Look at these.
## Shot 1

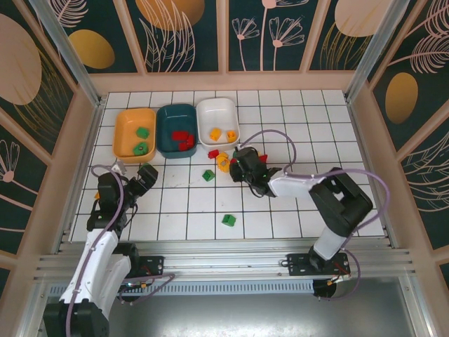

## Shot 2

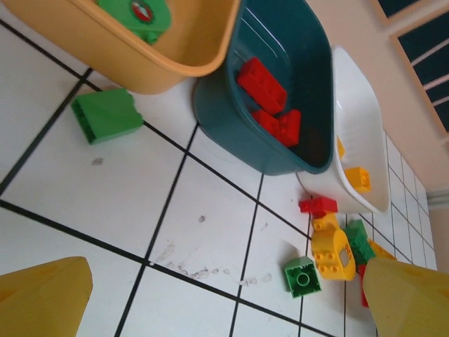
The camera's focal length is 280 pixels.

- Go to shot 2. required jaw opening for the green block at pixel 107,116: 4.1 cm
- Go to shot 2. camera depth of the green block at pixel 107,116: 19.3 cm
